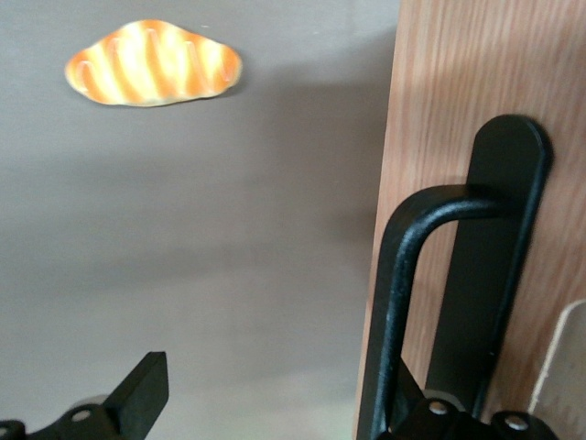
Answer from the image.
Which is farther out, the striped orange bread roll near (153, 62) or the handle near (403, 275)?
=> the striped orange bread roll
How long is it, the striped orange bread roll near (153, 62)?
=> 0.135 m
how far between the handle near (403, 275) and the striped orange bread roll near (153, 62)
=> 0.261 m
